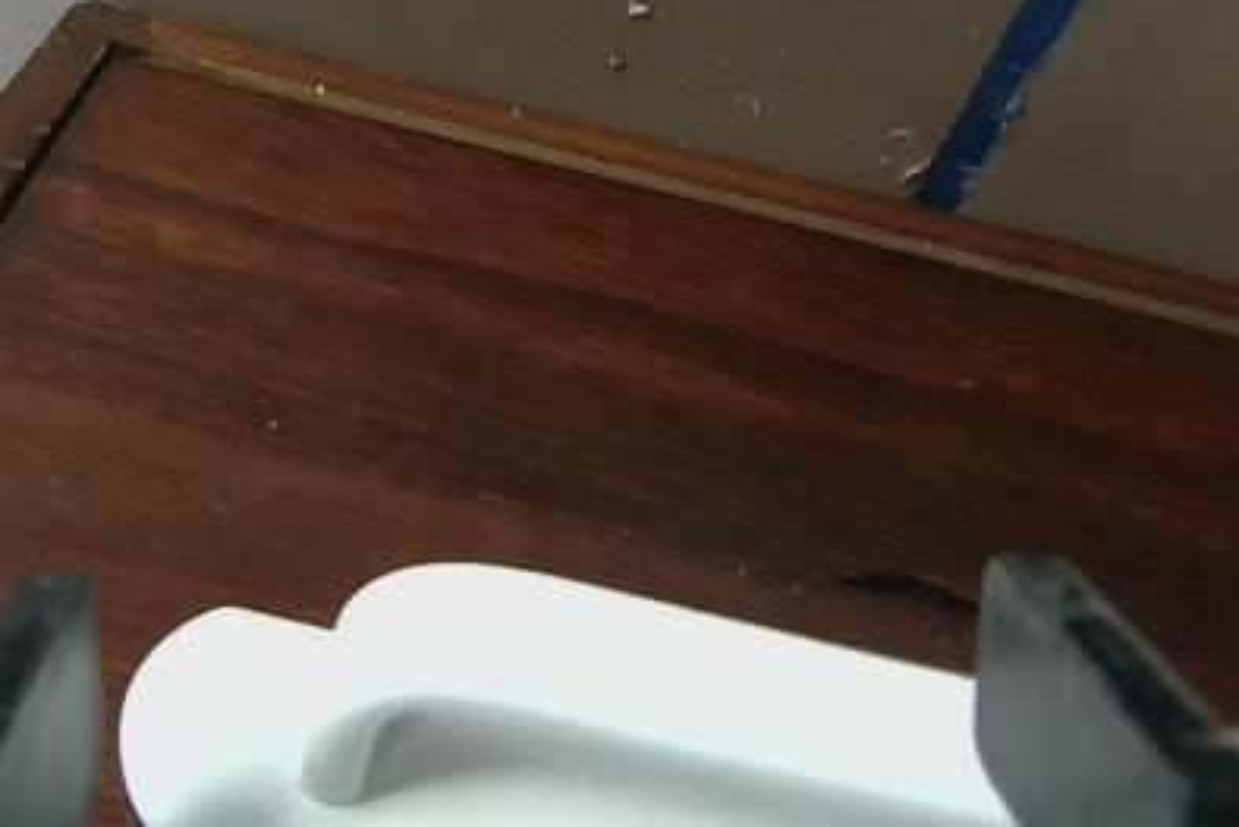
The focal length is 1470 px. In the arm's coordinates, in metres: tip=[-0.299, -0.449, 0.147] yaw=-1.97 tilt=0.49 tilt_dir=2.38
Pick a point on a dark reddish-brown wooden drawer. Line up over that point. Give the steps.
Dark reddish-brown wooden drawer: pixel (658, 385)
Spot straight below the gripper: (534, 576)
Gap right in the picture ≈ 0.011 m
Gap up in the picture ≈ -0.049 m (as if seen from straight overhead; perspective puts the point's pixel above the landing spot)
Picture right, in the arm's axes = (cos(yaw), sin(yaw)) = (cos(-1.97), sin(-1.97)) = (-0.389, -0.921)
Picture up, in the arm's axes = (-sin(yaw), cos(yaw)) = (0.921, -0.389)
Move = gap right * picture right + gap up * picture up = 0.011 * (-0.389, -0.921) + (-0.049) * (0.921, -0.389) = (-0.049, 0.009) m
Goal = tip + move = (-0.299, -0.449) + (-0.049, 0.009) = (-0.348, -0.440) m
Length of the move = sqrt((-0.049)^2 + 0.009^2) = 0.050 m
Lined up already (within 0.02 m)? 0.050 >= 0.02, so no
